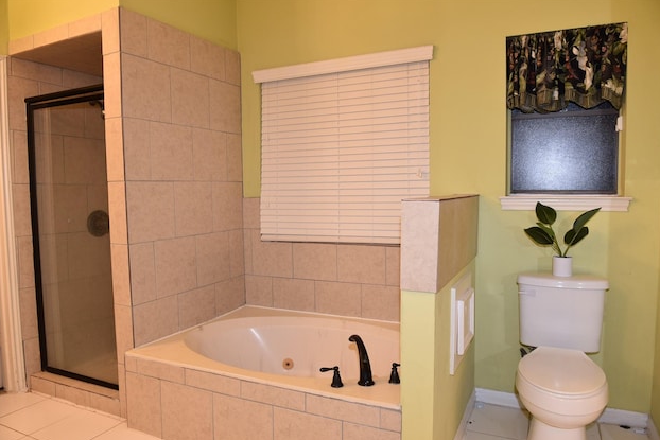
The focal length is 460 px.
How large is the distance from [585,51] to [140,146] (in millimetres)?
2410

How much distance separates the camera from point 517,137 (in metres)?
2.75

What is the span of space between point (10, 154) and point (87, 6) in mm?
1055

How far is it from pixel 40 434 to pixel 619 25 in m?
3.66

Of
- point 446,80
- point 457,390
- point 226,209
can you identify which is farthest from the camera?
point 226,209

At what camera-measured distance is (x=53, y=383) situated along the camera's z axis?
9.36 feet

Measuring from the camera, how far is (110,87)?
2.46 metres

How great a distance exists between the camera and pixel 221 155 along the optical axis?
3108 mm

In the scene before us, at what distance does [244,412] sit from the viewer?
7.13 feet

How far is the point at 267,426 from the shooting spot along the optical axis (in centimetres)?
212

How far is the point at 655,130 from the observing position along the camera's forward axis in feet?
7.52

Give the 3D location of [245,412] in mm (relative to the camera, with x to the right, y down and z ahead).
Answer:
(-397, 909, 2171)

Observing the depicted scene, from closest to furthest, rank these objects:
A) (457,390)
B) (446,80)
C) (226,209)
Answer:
(457,390)
(446,80)
(226,209)

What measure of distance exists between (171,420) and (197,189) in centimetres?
134

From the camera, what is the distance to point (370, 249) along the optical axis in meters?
2.93

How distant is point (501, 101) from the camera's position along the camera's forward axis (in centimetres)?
257

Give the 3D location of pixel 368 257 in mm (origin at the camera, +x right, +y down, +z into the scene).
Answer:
(247, 237, 2942)

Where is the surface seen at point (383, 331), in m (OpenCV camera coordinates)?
(0.32, 0.66, 2.72)

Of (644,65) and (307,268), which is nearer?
(644,65)

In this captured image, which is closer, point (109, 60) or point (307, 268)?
point (109, 60)

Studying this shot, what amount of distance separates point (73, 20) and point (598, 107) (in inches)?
116

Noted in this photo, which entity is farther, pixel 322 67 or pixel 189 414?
pixel 322 67

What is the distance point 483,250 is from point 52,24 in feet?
9.18
